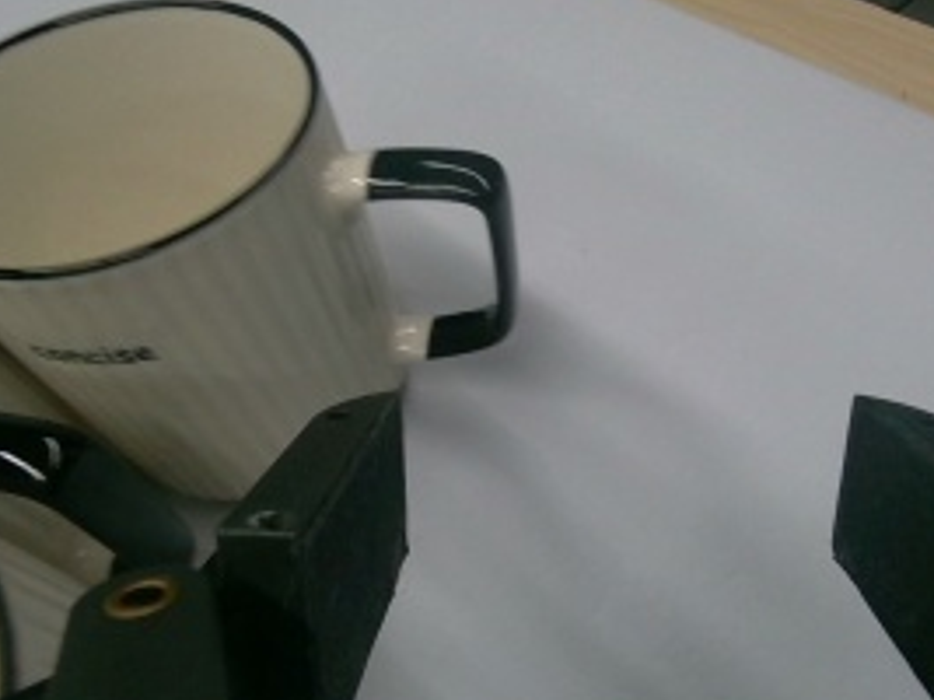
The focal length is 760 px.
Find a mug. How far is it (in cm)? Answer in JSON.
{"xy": [124, 187], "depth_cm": 20.1}
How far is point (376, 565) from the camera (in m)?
0.085
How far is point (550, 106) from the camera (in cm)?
29.5
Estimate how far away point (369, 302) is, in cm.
18.6
